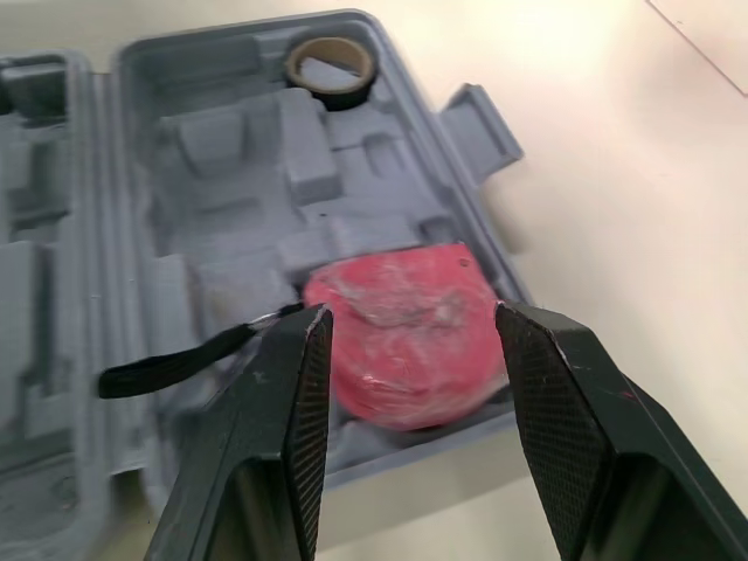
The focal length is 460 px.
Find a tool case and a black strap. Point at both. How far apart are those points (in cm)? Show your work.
Tool case: at (180, 186), depth ≈ 17.8 cm
Black strap: at (149, 374), depth ≈ 11.8 cm
Gap in the image plane ≈ 6.4 cm
Depth gap = 17.8 − 11.8 = 6.0 cm
Straight-line distance = √(gap in the image plane² + depth gap²) = √(6.4² + 6.0²) = 8.8 cm
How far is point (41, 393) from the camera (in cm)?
12.9
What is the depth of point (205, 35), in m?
0.203
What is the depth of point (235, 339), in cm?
13.9
